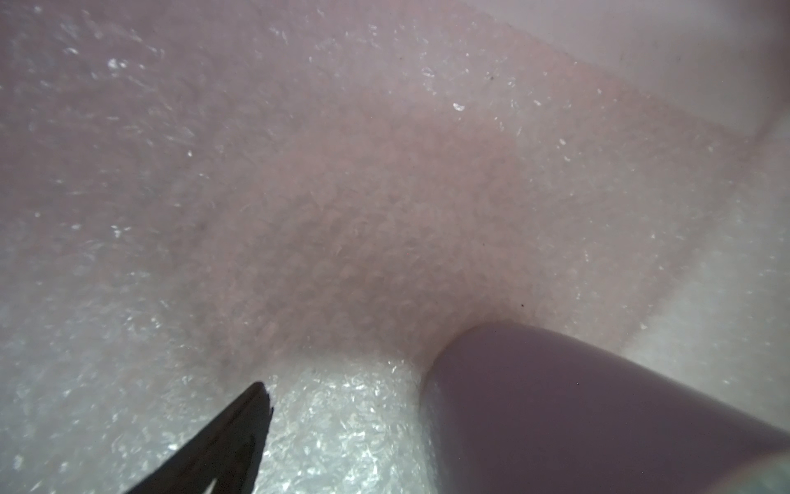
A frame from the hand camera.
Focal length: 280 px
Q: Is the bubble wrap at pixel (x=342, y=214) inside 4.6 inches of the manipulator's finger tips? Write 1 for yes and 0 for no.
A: 1
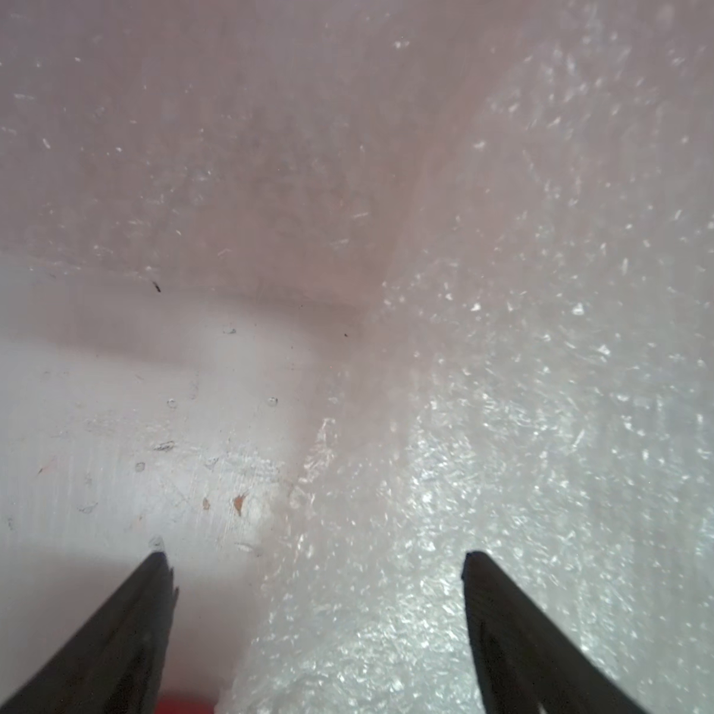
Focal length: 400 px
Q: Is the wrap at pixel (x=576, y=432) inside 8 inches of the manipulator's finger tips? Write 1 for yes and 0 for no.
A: 1
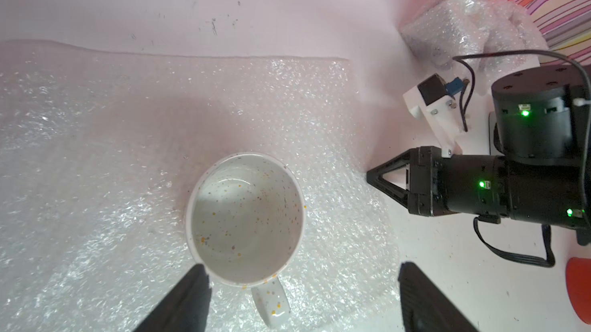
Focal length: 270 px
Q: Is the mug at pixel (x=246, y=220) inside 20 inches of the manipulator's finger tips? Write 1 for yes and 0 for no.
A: 1
